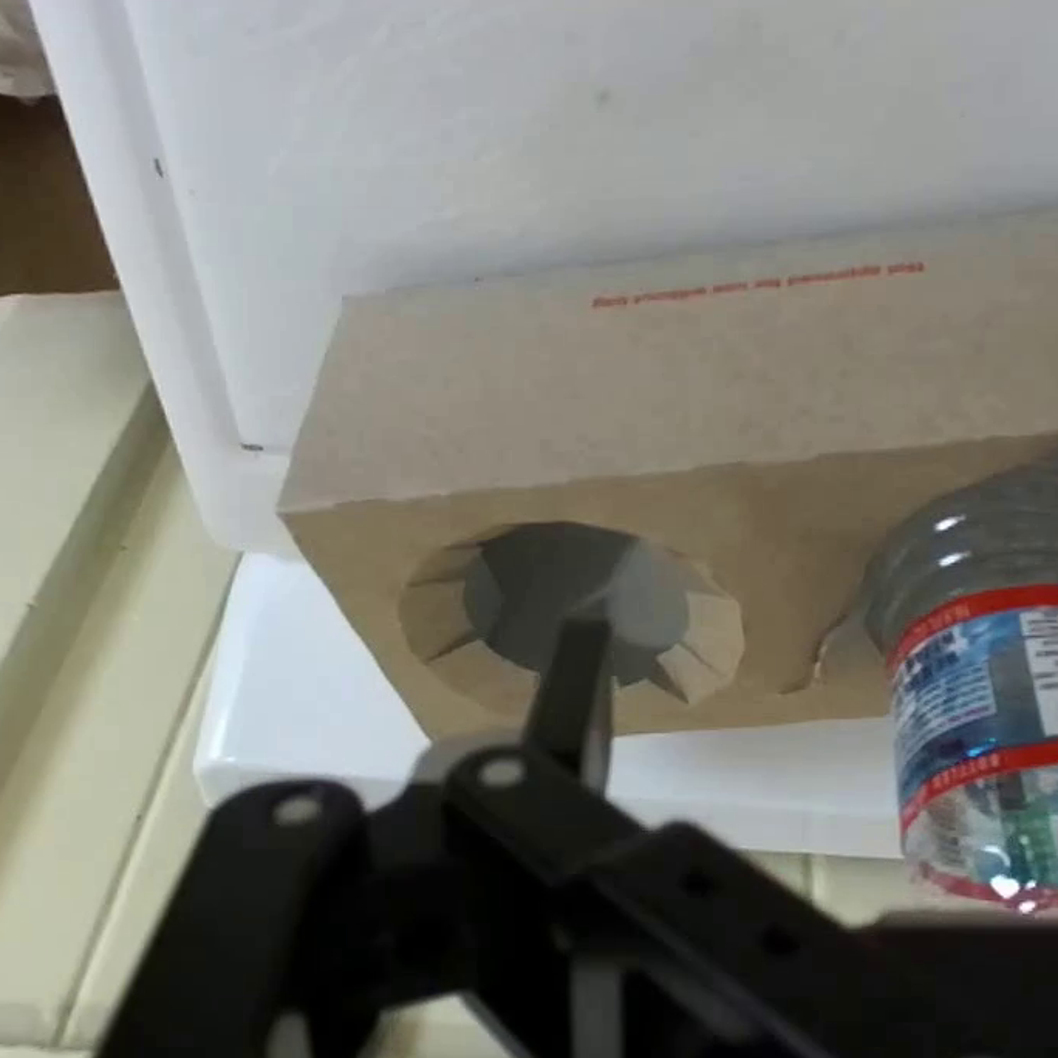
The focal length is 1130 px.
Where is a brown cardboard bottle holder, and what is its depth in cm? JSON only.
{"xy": [726, 406], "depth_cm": 24.5}
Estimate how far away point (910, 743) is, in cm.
23.0
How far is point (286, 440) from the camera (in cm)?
34.2
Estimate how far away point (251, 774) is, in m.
0.37
